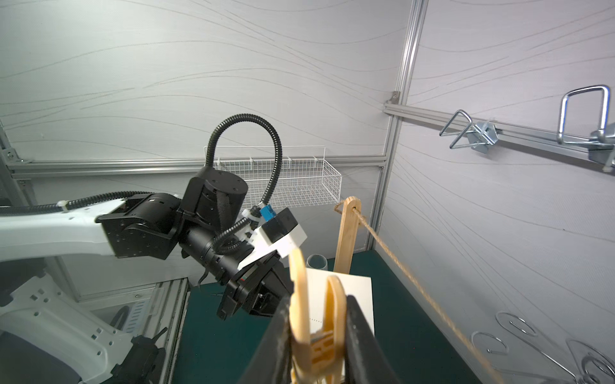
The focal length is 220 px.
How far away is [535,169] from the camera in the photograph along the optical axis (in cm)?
42.4

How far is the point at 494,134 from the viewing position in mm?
443

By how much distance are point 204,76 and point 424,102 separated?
61.5cm

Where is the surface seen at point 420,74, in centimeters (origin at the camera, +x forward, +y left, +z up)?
(65.8, -32.1, 31.9)

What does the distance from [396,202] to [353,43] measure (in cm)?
51.1

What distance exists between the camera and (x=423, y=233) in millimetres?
691

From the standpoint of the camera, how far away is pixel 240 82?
1.852 ft

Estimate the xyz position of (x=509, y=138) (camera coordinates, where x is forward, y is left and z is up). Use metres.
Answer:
(0.423, -0.381, 0.090)

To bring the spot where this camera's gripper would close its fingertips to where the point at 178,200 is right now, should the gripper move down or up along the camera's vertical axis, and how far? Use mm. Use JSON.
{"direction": "up", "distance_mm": 31}

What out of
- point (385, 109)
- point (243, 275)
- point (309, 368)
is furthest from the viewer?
point (385, 109)

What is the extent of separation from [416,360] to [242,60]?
878mm

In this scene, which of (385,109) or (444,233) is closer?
(444,233)

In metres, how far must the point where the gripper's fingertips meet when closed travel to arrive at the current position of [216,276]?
0.250

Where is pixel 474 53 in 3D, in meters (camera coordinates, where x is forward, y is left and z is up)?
(0.510, -0.376, 0.296)

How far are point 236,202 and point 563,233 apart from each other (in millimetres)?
577

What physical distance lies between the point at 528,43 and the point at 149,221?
0.713 meters

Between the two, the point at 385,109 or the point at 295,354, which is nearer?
the point at 295,354

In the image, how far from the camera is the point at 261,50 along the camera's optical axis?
1.819 ft

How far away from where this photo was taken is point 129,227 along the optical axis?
28.3 centimetres

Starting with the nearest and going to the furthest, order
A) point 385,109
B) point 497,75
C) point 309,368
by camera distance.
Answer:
1. point 309,368
2. point 497,75
3. point 385,109

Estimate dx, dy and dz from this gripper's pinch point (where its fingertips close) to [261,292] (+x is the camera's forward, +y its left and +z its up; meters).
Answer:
(0.190, 0.071, -0.080)

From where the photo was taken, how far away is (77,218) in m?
0.282

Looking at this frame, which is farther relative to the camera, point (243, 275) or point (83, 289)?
point (83, 289)

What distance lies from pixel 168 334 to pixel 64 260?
344mm

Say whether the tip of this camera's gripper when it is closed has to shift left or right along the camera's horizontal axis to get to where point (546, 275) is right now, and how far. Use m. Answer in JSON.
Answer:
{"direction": "right", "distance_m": 0.453}

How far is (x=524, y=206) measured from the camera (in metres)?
0.446

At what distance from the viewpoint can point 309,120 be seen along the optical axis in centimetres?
66.6
